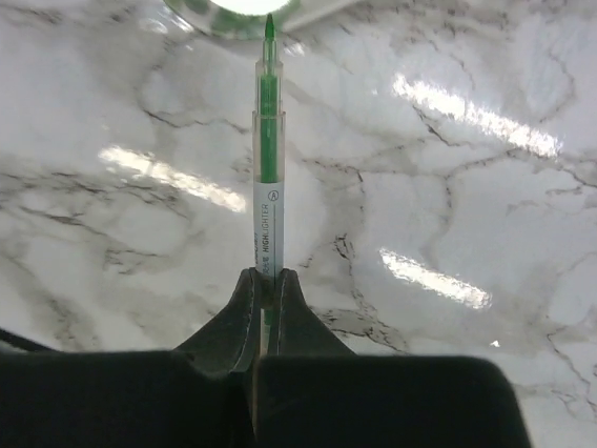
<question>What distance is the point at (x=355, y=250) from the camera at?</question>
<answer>206 millimeters</answer>
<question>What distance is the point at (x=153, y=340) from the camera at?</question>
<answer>226 millimeters</answer>
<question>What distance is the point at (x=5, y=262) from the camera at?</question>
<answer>219 millimeters</answer>
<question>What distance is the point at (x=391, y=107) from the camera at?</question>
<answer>188 millimeters</answer>
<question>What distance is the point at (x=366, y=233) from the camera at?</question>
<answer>204 millimeters</answer>
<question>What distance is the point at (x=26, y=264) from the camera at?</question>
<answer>218 millimeters</answer>
